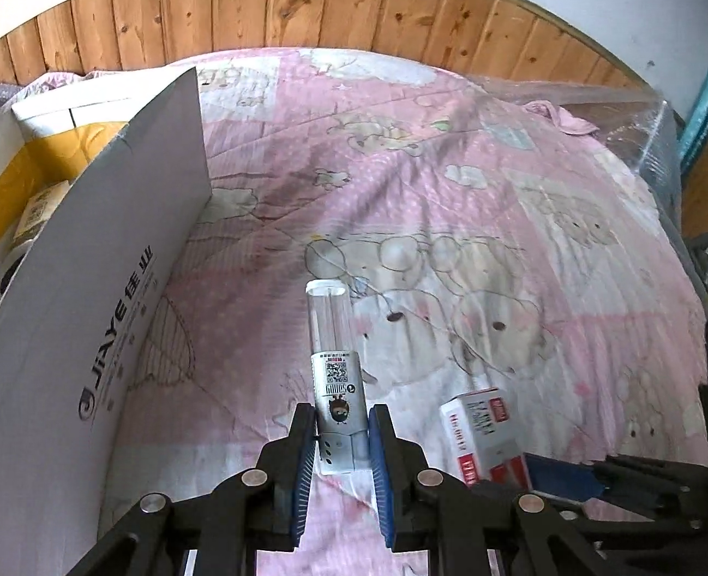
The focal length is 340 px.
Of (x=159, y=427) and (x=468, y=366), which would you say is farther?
(x=468, y=366)

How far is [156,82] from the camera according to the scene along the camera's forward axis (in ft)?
0.563

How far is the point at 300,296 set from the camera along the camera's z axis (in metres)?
0.226

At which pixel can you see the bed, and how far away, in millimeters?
(478, 186), 341 millimeters

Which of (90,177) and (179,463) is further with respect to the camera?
(179,463)

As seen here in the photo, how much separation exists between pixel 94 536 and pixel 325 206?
29.6cm

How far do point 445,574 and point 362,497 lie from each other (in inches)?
5.23

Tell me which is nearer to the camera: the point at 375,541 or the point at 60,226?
the point at 60,226

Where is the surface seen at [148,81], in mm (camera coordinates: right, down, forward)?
(-140, -152, 170)

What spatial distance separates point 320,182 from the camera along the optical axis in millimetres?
296

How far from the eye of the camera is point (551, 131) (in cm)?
52.1

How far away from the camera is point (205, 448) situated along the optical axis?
0.160 metres

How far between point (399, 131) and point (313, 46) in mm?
285

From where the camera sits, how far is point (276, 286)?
0.227 m

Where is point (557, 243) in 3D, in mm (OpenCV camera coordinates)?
(224, -55, 319)

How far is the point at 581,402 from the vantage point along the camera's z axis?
0.713 ft

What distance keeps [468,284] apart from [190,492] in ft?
0.802

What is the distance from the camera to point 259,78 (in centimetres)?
42.1
